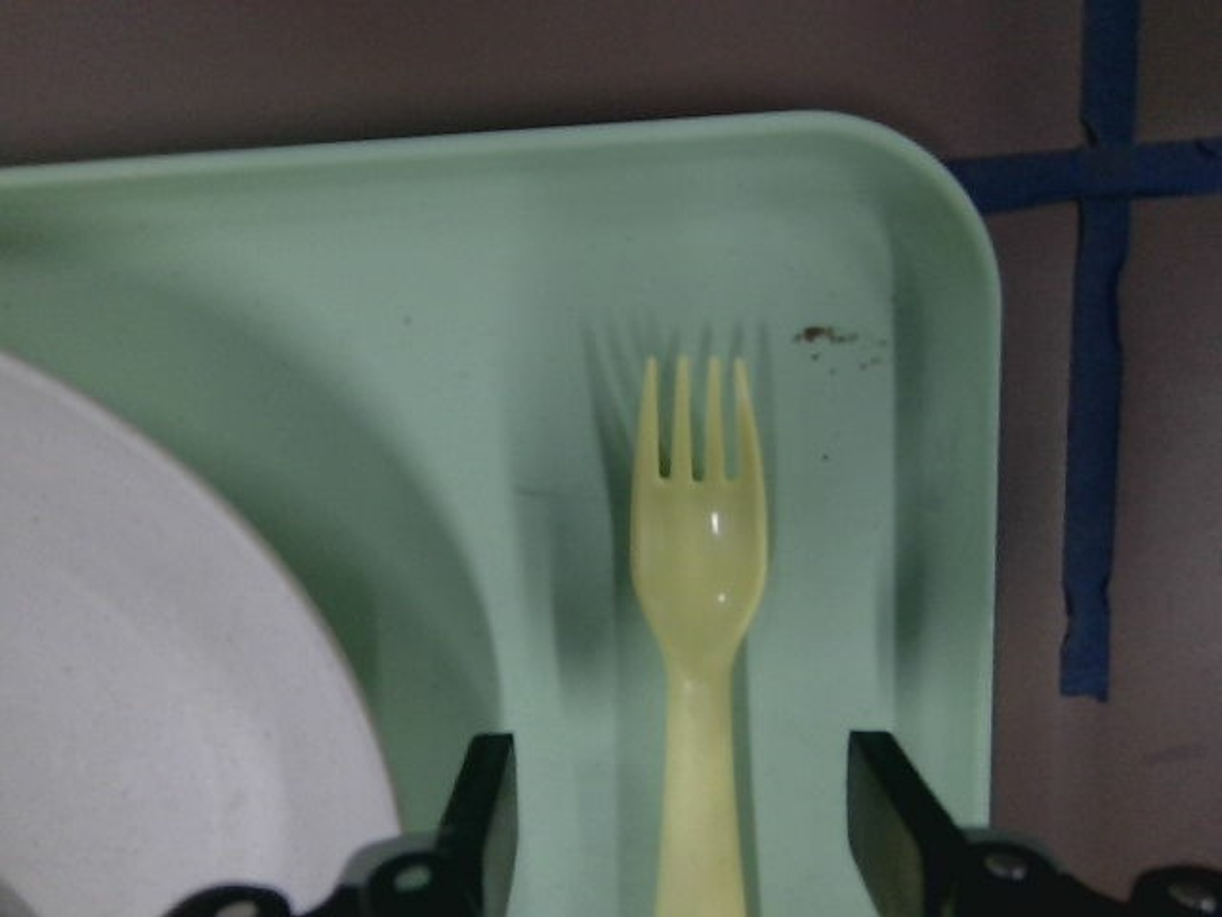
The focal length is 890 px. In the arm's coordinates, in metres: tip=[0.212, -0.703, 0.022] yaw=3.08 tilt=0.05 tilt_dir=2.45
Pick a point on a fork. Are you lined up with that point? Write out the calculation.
Fork: pixel (697, 526)
Spot straight below the gripper: (675, 753)
Error right in the image ~ 0.004 m
Error up in the image ~ 0.045 m
Image right, in the arm's axes = (cos(yaw), sin(yaw)) = (cos(3.08), sin(3.08)) = (-0.998, 0.062)
Image up, in the arm's axes = (-sin(yaw), cos(yaw)) = (-0.062, -0.998)
Move = error right * image right + error up * image up = 0.004 * (-0.998, 0.062) + 0.045 * (-0.062, -0.998) = (-0.007, -0.045) m
Goal = tip + move = (0.212, -0.703) + (-0.007, -0.045) = (0.205, -0.748) m
Length of the move = sqrt((-0.007)**2 + (-0.045)**2) = 0.046 m
Lined up (within 0.02 m)? 0.046 >= 0.02, so no
